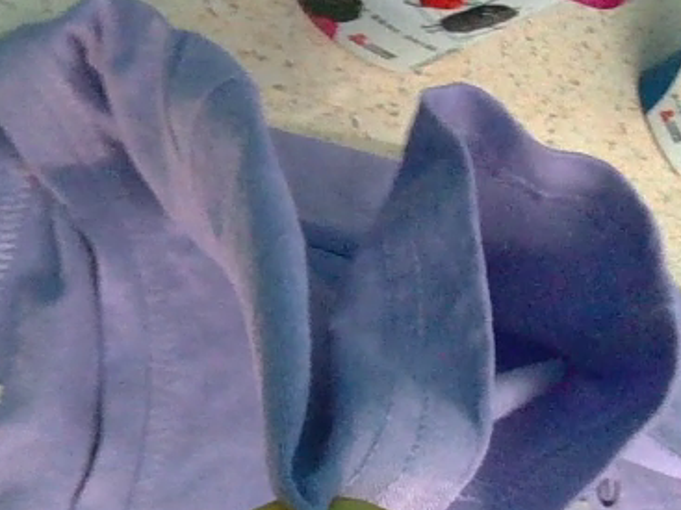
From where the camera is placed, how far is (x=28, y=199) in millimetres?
210

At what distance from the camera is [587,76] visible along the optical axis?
363 millimetres

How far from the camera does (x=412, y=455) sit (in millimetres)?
111

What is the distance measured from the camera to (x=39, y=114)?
0.685 feet

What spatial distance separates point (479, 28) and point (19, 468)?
202mm

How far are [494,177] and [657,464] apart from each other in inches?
8.88

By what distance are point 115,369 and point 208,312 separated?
0.116 ft

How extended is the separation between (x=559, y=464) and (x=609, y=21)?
28.9cm

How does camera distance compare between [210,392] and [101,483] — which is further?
[210,392]

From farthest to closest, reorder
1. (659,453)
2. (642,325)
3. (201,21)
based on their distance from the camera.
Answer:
1. (659,453)
2. (201,21)
3. (642,325)

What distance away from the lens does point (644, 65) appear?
0.392 metres

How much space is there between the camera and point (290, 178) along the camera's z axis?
0.835 ft

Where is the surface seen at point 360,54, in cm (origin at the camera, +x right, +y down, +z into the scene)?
(0.8, -7.8, 28.4)

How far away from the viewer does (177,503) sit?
21.5 centimetres

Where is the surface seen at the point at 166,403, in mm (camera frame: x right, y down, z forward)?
(-54, 46, 220)

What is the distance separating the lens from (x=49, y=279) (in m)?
0.208

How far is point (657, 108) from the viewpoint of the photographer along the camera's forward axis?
375mm

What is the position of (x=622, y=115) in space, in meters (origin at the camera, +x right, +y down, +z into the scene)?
(0.142, -0.070, 0.372)

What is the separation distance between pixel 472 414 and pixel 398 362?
1.4cm

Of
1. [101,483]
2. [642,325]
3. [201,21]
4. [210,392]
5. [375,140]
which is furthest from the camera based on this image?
[375,140]

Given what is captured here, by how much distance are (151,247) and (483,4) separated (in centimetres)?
13.1

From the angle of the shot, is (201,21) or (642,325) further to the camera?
(201,21)
